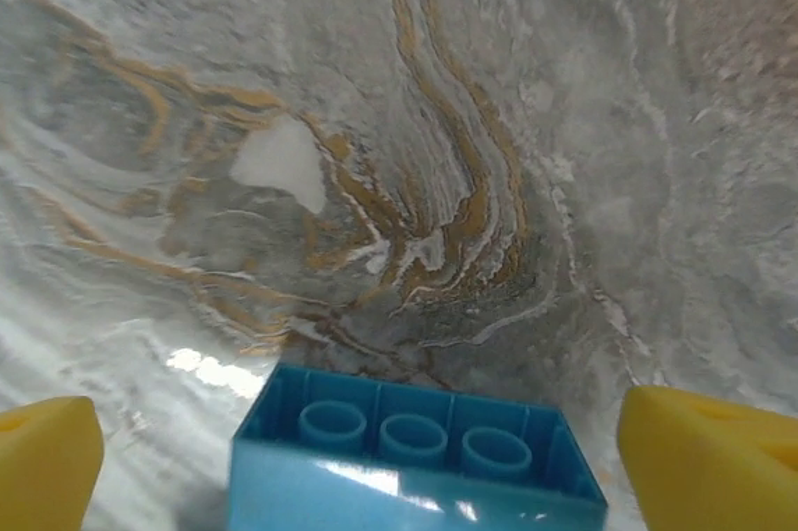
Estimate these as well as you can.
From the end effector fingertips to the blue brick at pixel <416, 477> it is 13 millimeters.
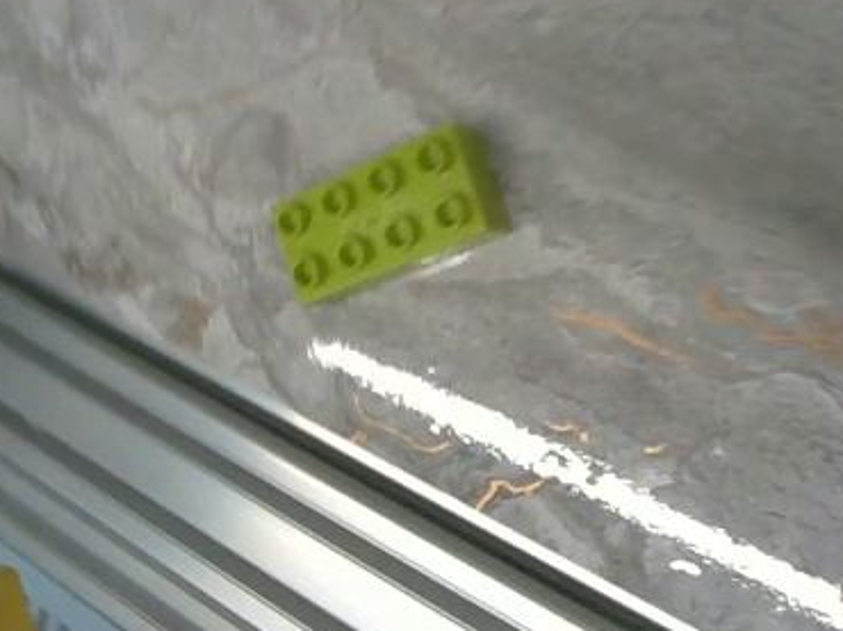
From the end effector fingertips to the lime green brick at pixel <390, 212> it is 164 millimeters.
